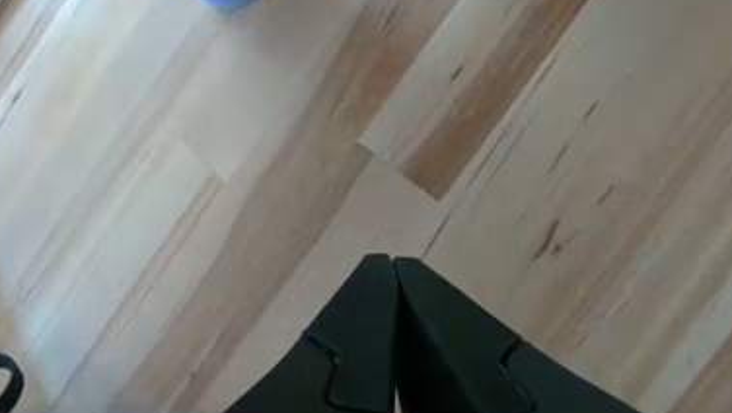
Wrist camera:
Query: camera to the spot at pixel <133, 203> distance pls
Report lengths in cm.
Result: Approximately 29 cm.
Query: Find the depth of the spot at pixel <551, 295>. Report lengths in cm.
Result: Approximately 19 cm.
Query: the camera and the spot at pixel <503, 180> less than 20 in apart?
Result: Yes.
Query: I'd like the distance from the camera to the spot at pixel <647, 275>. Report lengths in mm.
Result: Approximately 174 mm.
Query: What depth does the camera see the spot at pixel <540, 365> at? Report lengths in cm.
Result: Approximately 7 cm.
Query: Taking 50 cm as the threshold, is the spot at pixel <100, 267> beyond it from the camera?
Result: No.
